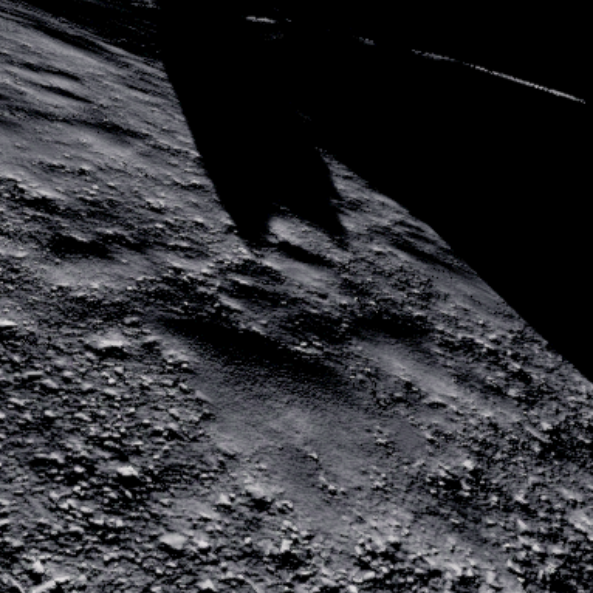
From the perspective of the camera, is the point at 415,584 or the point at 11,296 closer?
the point at 415,584

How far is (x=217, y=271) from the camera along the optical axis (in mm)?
4040

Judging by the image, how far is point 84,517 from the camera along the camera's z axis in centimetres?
188

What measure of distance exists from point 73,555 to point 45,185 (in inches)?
128

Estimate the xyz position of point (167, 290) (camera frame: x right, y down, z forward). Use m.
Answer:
(-0.93, -0.04, 3.49)

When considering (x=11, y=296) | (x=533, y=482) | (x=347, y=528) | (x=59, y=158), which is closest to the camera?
(x=347, y=528)

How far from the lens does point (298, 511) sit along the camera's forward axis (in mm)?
2414

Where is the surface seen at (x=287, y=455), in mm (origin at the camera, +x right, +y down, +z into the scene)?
(-60, 857, 2685)

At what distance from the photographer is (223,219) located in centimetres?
503

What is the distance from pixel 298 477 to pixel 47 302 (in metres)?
1.75

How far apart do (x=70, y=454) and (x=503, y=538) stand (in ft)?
7.85

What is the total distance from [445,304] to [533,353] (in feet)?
3.30

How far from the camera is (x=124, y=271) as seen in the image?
135 inches

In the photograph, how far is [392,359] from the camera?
4118 millimetres

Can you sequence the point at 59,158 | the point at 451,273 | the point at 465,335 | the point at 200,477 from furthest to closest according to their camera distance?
the point at 451,273 > the point at 465,335 > the point at 59,158 > the point at 200,477

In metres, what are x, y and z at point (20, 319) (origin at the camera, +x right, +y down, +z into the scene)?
(-1.54, 0.13, 2.59)

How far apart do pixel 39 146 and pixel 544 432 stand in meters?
5.19

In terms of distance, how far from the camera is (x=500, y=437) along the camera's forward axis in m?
3.86

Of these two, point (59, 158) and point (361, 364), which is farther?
point (59, 158)

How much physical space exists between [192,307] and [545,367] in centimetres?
384

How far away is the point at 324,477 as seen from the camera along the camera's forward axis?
8.80ft

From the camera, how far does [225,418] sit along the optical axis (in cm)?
270

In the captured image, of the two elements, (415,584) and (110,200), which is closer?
(415,584)
